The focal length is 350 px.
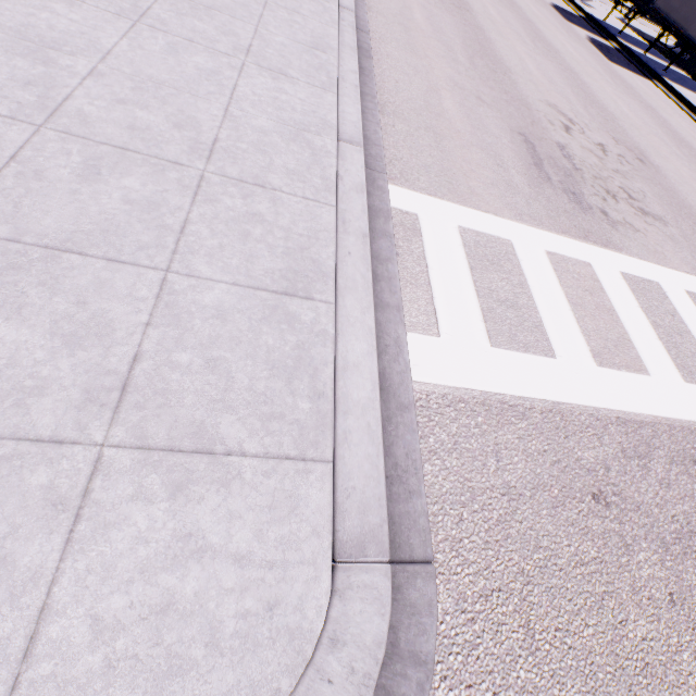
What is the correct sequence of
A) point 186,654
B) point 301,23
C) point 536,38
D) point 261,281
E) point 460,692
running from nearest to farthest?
point 186,654
point 460,692
point 261,281
point 301,23
point 536,38

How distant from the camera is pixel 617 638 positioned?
7.84ft

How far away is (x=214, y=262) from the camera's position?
105 inches

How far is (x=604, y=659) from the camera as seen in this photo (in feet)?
7.52

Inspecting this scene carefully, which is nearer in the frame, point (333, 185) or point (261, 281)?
point (261, 281)

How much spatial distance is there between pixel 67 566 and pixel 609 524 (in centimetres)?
366

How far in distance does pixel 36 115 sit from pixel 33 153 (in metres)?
0.51

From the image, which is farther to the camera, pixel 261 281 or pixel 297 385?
pixel 261 281

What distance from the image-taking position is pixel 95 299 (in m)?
2.21

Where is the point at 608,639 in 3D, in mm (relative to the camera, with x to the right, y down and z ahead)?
(1772, 1986, 2367)

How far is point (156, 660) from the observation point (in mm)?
1476

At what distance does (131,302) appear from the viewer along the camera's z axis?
2.28 meters

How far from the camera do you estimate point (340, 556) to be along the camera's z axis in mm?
1871

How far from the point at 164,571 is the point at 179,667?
14.8 inches

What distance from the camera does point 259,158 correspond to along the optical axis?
3.51 meters

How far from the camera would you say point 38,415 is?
5.90ft

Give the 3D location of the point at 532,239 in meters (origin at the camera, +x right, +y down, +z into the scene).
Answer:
(2.61, -1.53, 4.93)

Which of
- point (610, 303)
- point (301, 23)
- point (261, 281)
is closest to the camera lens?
point (261, 281)

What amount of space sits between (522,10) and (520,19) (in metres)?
2.29

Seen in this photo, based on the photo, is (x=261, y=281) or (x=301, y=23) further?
(x=301, y=23)

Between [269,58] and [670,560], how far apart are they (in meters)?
7.05

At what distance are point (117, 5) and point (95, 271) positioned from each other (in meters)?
4.24

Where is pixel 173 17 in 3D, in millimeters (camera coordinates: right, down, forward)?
(-2253, -4261, 4492)
